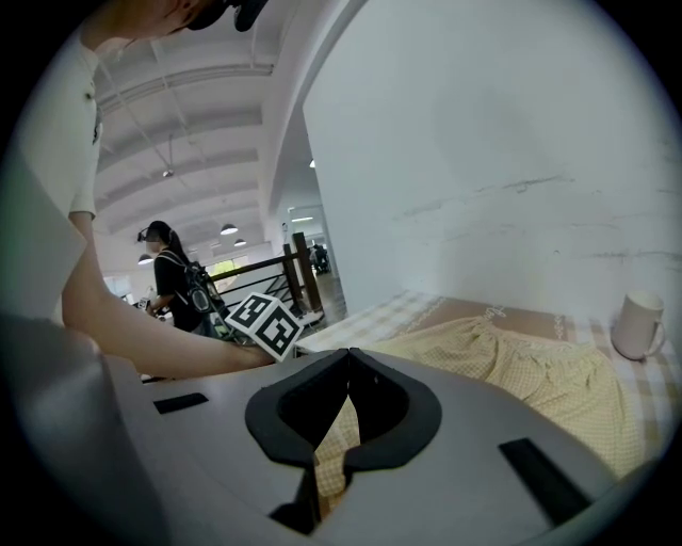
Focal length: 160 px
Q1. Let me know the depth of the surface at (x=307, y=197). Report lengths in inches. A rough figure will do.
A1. 154 inches

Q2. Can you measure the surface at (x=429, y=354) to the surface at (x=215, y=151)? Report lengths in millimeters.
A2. 4389 millimeters

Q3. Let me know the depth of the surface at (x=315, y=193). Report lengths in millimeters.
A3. 3928 millimeters

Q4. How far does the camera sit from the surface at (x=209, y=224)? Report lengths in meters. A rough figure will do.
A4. 4.09 meters

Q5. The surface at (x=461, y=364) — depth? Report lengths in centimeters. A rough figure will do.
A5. 22 centimeters

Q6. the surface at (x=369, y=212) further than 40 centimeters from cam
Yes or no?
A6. Yes

